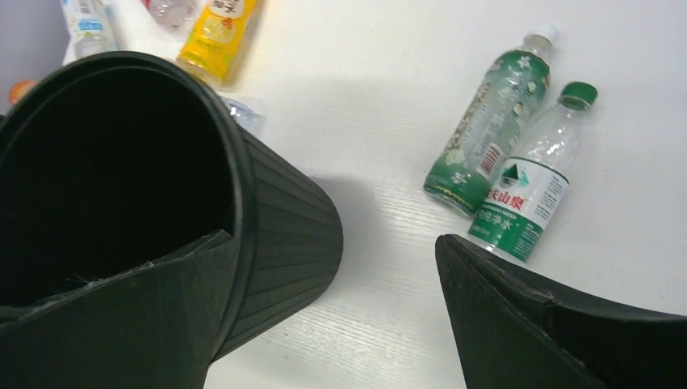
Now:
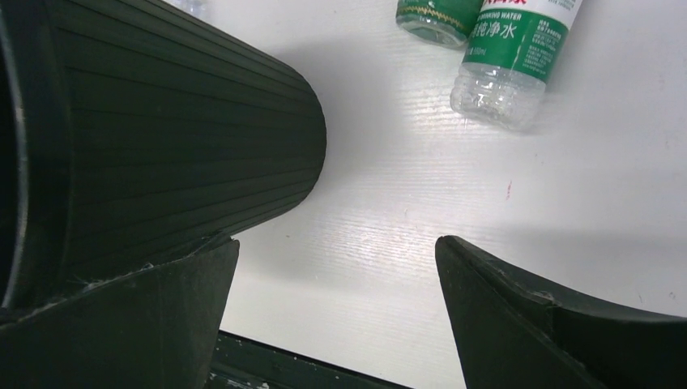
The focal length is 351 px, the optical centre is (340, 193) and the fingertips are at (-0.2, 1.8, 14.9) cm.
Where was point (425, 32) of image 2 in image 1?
[442, 200]
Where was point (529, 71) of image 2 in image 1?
[516, 254]
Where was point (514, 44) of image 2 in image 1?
[508, 233]
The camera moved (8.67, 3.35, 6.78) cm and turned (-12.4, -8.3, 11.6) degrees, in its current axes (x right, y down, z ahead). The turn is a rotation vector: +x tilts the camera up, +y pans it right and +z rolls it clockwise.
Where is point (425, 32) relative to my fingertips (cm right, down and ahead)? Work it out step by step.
Match in image 1: (442, 200)
Lens distortion: small
Without the rotation = (442, 200) rotated by (12.4, 8.3, -11.6) degrees = (495, 94)
Parallax in x = 495 - 425 = 70 px
Pixels from centre = 495 - 340 = 155 px
Depth = (focal length × move right - pixels from centre × move ahead) / parallax = (351 × 8.67 - 155 × 6.78) / 70 = (3043.17 - 1050.9) / 70 = 1992.27 / 70 = 28.5 cm
Right of the camera = (x - centre x) × depth / focal length = (425 - 340) × 28.5 / 351 = 6.9 cm
Down from the camera = (y - centre y) × depth / focal length = (32 - 193) × 28.5 / 351 = -13.1 cm
From the fingertips = (right, down, depth) - fingertips = (6.9, -13.1, 28.5) - (-0.2, 1.8, 14.9) = (7.1, -14.9, 13.6) cm
If I closed now, would that point be between the fingertips? no
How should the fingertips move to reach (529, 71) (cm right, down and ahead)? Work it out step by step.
Match in image 1: (516, 254)
Lens distortion: small
Without the rotation = (516, 254) rotated by (12.4, 8.3, -11.6) degrees = (586, 135)
Parallax in y = 135 - 71 = 64 px
Pixels from centre = 135 - 193 = -58 px
Depth = (focal length × move down - pixels from centre × move ahead) / parallax = (351 × 3.35 - (-58) × 6.78) / 64 = (1175.85 - (-393.24)) / 64 = 1569.09 / 64 = 24.5 cm
Right of the camera = (x - centre x) × depth / focal length = (529 - 340) × 24.5 / 351 = 13.2 cm
Down from the camera = (y - centre y) × depth / focal length = (71 - 193) × 24.5 / 351 = -8.5 cm
From the fingertips = (right, down, depth) - fingertips = (13.2, -8.5, 24.5) - (-0.2, 1.8, 14.9) = (13.4, -10.3, 9.6) cm
If I closed now, would that point be between the fingertips? no
